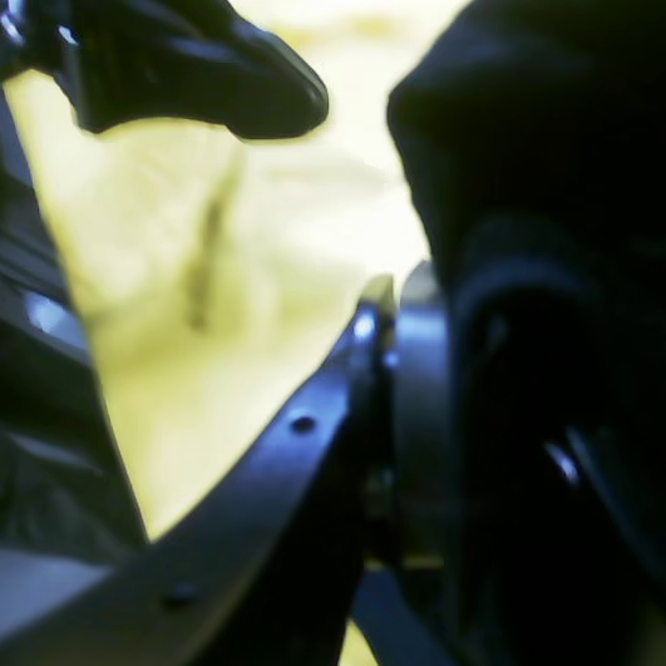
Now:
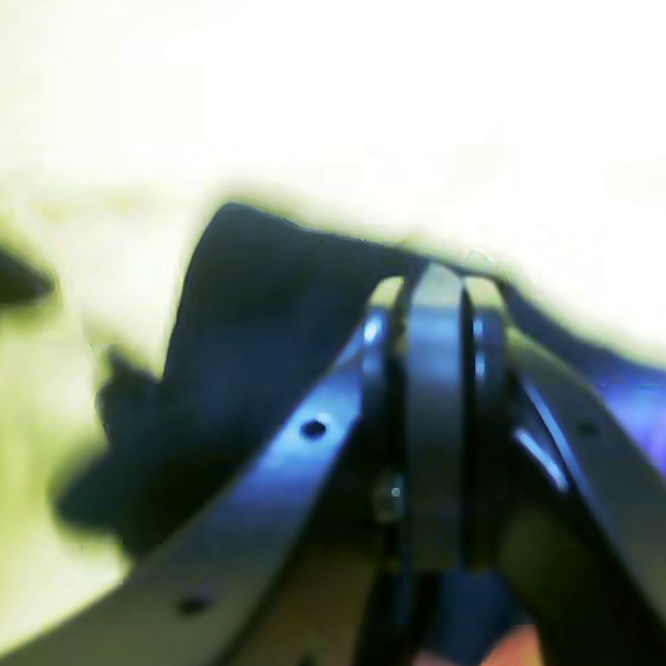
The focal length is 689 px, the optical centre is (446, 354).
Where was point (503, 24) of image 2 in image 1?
out of view
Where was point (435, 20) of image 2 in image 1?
out of view
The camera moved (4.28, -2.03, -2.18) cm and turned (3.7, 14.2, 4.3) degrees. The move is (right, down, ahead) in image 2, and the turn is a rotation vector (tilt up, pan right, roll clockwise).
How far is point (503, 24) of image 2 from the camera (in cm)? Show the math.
In image 1: out of view, so can't triangulate
Depth by eye ~ 34.1 cm
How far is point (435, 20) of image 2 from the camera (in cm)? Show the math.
In image 1: out of view, so can't triangulate
Depth by eye ~ 35.5 cm
